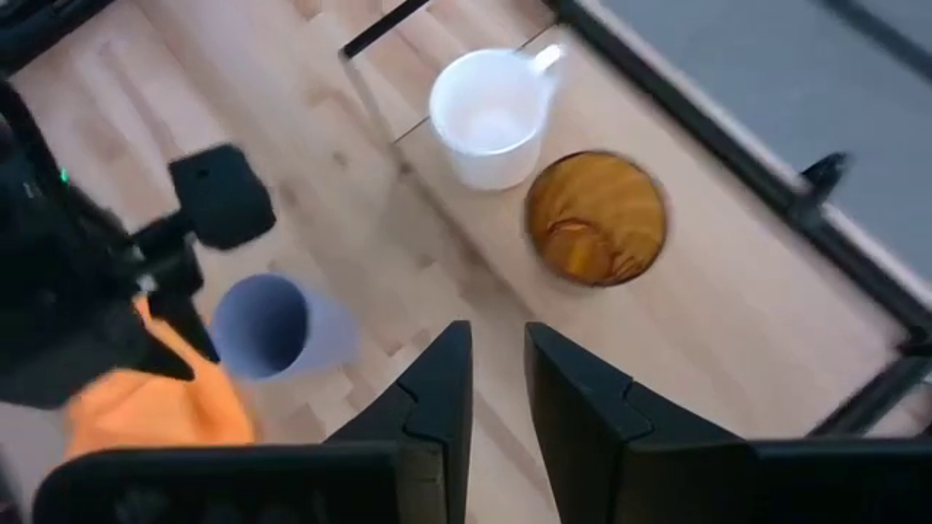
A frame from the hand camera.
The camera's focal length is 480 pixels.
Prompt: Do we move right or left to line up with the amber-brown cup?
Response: Right

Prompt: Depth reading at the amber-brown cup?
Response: About 37.7 cm

